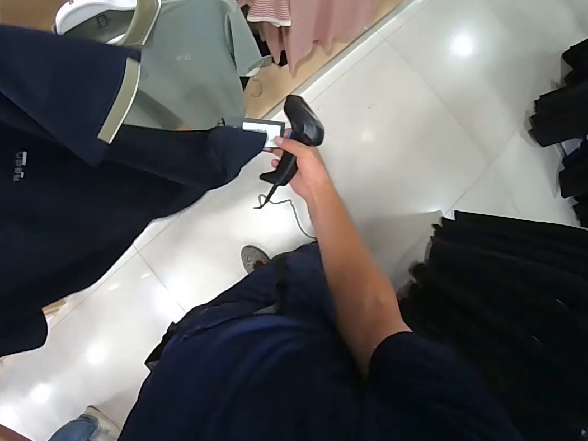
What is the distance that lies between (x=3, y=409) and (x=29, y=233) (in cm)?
269.9

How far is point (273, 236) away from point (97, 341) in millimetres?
1222

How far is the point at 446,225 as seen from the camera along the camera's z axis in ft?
4.57

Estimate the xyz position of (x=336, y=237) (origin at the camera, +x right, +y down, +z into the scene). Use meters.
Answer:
(0.066, 0.027, 0.529)

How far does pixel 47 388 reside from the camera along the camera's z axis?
165.5 cm

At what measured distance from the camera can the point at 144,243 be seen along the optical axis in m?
1.50

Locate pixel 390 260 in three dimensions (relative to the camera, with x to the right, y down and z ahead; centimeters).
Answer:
(45.6, 18.6, 155.1)

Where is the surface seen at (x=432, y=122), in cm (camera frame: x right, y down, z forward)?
(71.6, -46.7, 157.0)

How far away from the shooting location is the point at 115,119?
0.901ft

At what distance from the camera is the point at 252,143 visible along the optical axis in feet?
1.95

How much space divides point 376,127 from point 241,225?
769mm

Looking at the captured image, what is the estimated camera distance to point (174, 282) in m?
1.69

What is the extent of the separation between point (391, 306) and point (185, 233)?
126.5cm

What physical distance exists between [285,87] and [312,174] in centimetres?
94.9

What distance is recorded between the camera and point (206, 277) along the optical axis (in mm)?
1643

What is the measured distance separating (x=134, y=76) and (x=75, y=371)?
2089mm

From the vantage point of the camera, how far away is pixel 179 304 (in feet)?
5.88

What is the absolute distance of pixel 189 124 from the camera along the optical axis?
1.08m
